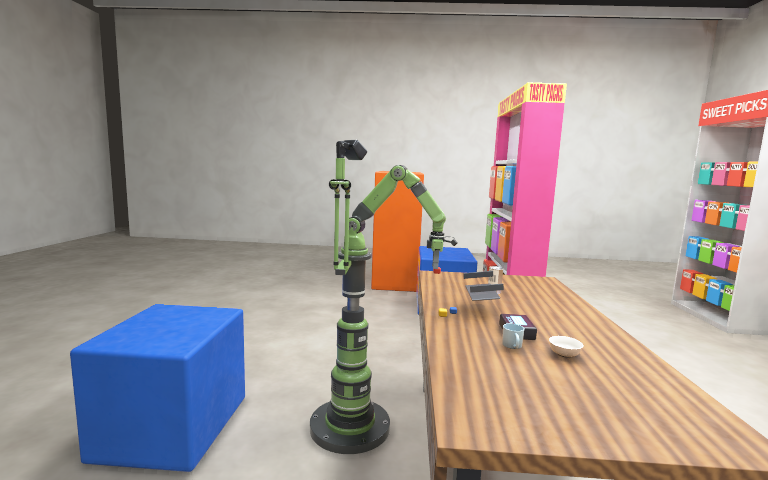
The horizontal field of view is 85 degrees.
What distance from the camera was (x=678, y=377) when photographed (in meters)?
1.326

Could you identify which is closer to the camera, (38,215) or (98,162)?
(38,215)

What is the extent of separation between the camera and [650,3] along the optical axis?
18.210 ft

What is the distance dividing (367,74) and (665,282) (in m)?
5.146

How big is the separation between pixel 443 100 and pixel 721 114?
3566mm

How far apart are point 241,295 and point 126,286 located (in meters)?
1.284

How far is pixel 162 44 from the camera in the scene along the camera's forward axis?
6.616 m

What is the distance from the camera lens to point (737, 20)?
5729 millimetres

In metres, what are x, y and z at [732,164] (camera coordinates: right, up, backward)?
(3.207, 0.695, -3.841)

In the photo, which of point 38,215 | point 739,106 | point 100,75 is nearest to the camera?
point 739,106

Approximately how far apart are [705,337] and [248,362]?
3807mm

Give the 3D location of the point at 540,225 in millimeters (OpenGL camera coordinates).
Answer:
(1163, 108, -3101)

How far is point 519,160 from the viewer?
3.053 metres

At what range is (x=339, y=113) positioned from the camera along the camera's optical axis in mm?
6640

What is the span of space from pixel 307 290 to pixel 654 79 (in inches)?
235.88

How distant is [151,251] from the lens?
6.115 metres

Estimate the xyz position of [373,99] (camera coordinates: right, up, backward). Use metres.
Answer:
(-0.165, 2.212, -6.573)

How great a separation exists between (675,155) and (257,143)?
6.582m

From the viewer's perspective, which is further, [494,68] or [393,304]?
[494,68]

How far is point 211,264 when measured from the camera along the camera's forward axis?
5.495m

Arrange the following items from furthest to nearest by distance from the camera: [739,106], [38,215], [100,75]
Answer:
[100,75]
[38,215]
[739,106]

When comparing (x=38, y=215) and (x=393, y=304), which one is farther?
(x=38, y=215)

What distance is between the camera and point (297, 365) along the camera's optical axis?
2.854 metres
